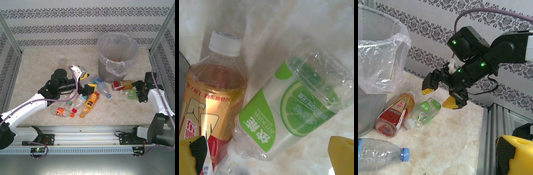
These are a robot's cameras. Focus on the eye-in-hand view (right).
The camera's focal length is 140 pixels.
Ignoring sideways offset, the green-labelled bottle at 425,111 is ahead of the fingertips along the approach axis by 30.7 cm.
